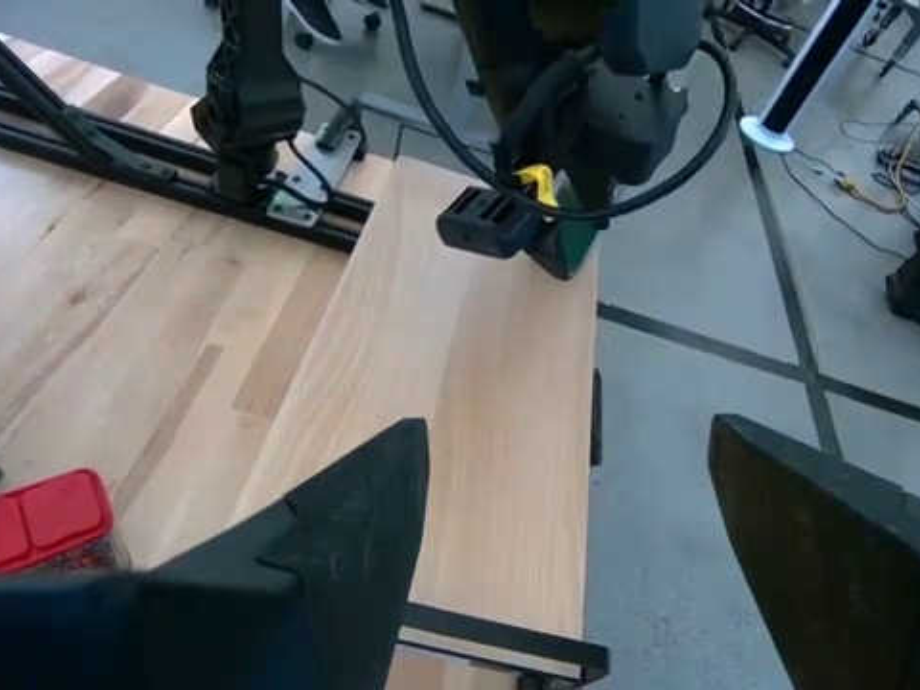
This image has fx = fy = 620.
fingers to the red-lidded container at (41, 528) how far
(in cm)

about 37.8 cm

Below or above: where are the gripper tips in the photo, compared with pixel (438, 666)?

above

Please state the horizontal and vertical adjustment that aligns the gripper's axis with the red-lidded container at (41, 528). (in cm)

left 27.7 cm, down 16.6 cm

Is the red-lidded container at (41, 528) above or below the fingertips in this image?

below

